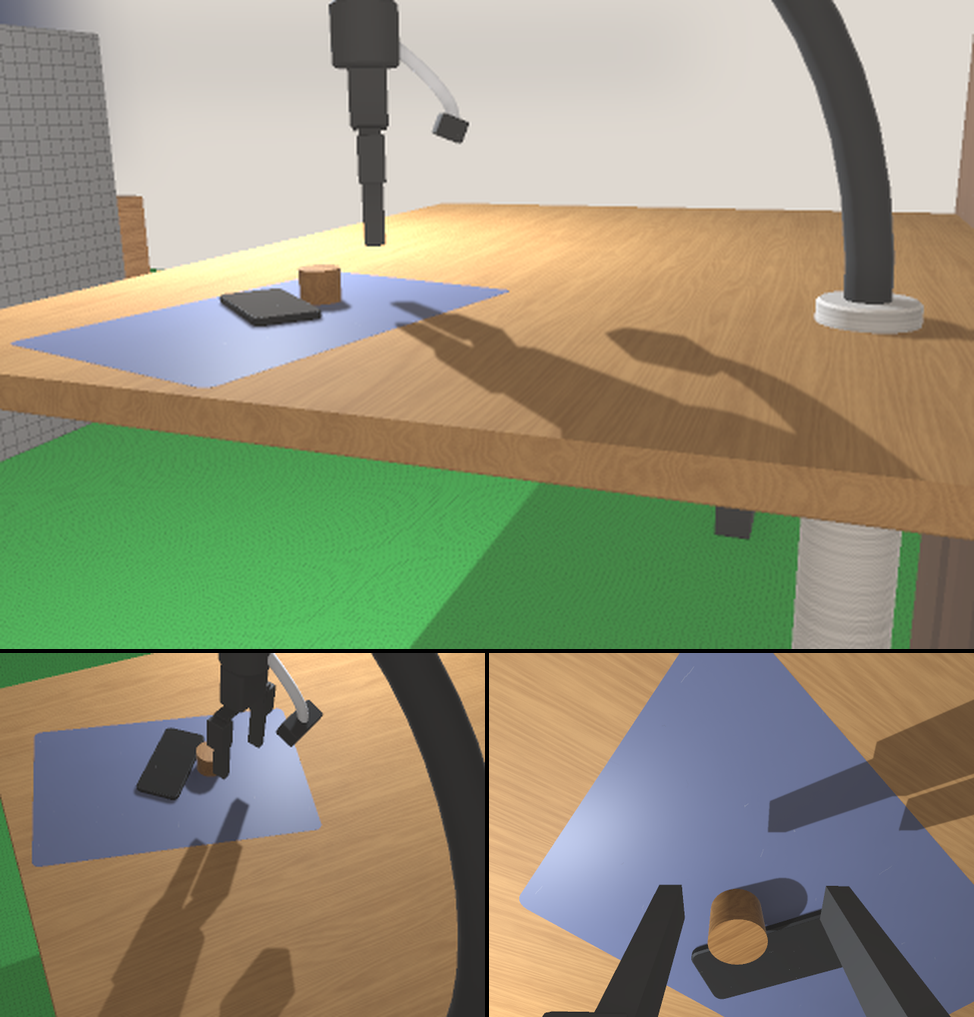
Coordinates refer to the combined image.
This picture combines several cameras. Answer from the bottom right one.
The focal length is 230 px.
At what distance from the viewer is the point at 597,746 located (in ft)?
0.494

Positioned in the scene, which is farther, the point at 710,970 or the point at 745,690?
the point at 710,970

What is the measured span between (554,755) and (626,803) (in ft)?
0.171

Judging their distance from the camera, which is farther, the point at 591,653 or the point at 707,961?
the point at 707,961

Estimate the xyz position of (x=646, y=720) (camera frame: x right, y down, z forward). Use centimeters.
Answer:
(-5.3, -7.1, 14.5)

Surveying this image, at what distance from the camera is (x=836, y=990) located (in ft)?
0.798

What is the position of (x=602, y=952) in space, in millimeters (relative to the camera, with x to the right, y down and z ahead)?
(-121, 110, 219)

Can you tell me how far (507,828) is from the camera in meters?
0.171

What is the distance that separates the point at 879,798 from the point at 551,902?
0.889ft

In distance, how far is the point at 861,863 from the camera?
7.35 inches

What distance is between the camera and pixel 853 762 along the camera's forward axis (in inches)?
6.19

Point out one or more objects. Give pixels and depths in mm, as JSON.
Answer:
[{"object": "cylinder", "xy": [737, 927], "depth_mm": 164}, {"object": "phone", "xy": [778, 964], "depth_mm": 216}]

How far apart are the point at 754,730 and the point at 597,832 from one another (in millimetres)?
133

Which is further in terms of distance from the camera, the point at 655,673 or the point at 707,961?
the point at 707,961

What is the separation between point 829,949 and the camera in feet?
0.690

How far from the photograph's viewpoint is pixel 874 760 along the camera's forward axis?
0.157 meters

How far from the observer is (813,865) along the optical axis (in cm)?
18.6

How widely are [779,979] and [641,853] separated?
0.175 m
